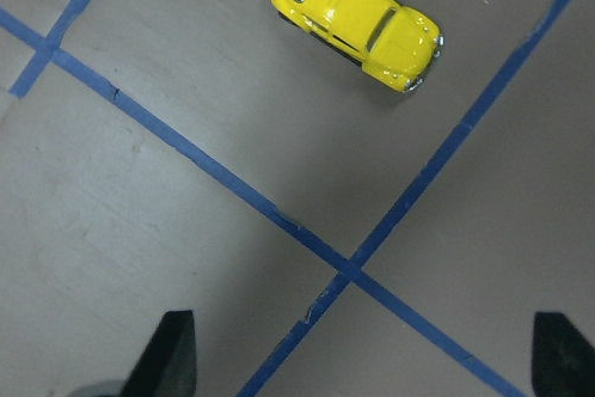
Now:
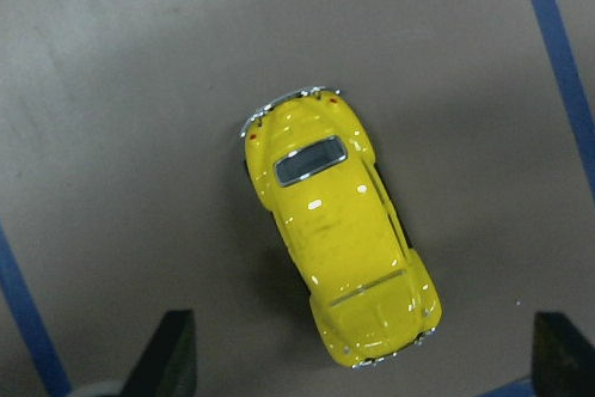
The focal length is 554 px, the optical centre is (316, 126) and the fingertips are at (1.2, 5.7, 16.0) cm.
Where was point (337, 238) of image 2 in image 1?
[344, 8]
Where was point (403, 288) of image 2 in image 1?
[406, 22]
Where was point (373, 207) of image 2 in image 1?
out of view
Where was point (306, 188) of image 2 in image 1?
out of view
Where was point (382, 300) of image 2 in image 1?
[397, 35]
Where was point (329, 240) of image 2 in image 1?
[340, 11]
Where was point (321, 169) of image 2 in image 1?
out of view
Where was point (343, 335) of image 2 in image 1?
[388, 67]
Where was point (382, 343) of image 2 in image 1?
[417, 64]
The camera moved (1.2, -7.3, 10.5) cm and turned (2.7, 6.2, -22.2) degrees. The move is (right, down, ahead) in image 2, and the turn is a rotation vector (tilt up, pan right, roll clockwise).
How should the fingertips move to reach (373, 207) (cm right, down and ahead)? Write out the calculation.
In image 1: out of view, so can't triangulate
Depth ≈ 19.6 cm
Right of the camera = (x - centre x) * depth / focal length = (373 - 316) * 19.6 / 554 = 2.0 cm
Down from the camera = (y - centre y) * depth / focal length = (207 - 126) * 19.6 / 554 = 2.9 cm
From the fingertips = (right, down, depth) - fingertips = (2.0, 2.9, 19.6) - (1.2, 5.7, 16.0) = (0.8, -2.8, 3.6) cm
Between the fingers? no
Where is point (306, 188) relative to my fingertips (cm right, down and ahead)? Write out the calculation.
In image 1: out of view, so can't triangulate
Depth ≈ 19.3 cm
Right of the camera = (x - centre x) * depth / focal length = (306 - 316) * 19.3 / 554 = -0.3 cm
Down from the camera = (y - centre y) * depth / focal length = (188 - 126) * 19.3 / 554 = 2.2 cm
From the fingertips = (right, down, depth) - fingertips = (-0.3, 2.2, 19.3) - (1.2, 5.7, 16.0) = (-1.5, -3.5, 3.3) cm
Between the fingers? no
